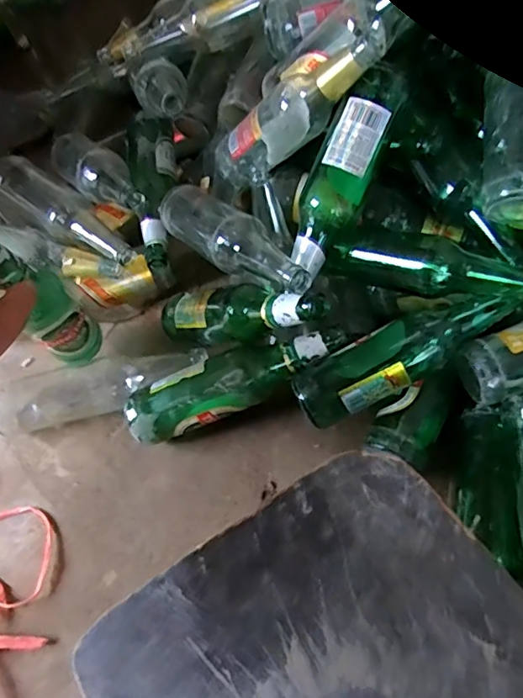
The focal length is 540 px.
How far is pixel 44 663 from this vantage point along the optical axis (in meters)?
0.57

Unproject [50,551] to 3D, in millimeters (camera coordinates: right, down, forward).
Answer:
(-240, 231, 616)

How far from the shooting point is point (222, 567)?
40.2cm

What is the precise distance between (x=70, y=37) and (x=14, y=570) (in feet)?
4.24

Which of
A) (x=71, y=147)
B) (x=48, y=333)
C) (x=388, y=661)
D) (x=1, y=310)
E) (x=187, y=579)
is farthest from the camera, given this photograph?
(x=71, y=147)

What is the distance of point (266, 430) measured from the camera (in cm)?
66.0

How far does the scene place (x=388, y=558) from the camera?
1.289 feet

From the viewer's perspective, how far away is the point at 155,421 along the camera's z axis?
23.93 inches

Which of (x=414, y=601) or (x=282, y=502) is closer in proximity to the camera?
(x=414, y=601)

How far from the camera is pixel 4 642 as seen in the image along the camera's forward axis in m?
0.57

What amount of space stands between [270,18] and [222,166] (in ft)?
0.61

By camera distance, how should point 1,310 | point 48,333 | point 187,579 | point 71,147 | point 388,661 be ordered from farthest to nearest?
point 71,147 → point 48,333 → point 1,310 → point 187,579 → point 388,661

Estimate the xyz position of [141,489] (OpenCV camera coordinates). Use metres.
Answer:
(-0.142, 0.167, 0.642)

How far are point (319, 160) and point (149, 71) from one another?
31.3 cm

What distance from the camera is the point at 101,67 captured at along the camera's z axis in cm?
91.5

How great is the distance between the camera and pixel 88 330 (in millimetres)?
646

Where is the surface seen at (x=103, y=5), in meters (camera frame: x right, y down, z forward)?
(-0.400, -0.866, 1.363)

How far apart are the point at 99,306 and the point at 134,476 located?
0.810 feet

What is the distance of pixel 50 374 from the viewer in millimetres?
690

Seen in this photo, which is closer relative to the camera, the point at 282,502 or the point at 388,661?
the point at 388,661

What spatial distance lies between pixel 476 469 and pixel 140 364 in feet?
1.36

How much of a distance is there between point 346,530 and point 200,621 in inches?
4.89

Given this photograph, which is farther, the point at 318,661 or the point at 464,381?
the point at 464,381
